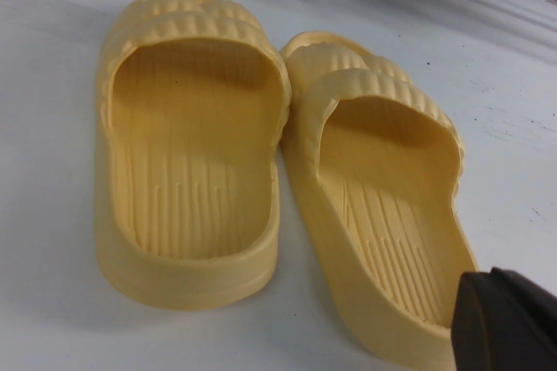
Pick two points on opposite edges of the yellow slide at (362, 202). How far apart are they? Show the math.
Physical span: about 9.3 cm
Edges: (299, 210), (457, 192)
Span in pixels = sqrt((457 - 299)^2 + (210 - 192)^2) = 159 px
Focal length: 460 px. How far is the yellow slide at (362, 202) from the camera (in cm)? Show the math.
Depth = focal length * physical span / span in pixels = 460 * 9.3 / 159 = 26.9 cm
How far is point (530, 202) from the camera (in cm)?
33.8
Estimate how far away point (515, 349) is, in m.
0.086
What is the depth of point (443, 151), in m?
0.273
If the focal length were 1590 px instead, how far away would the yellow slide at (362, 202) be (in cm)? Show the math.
Depth = focal length * physical span / span in pixels = 1590 * 9.3 / 159 = 93.0 cm
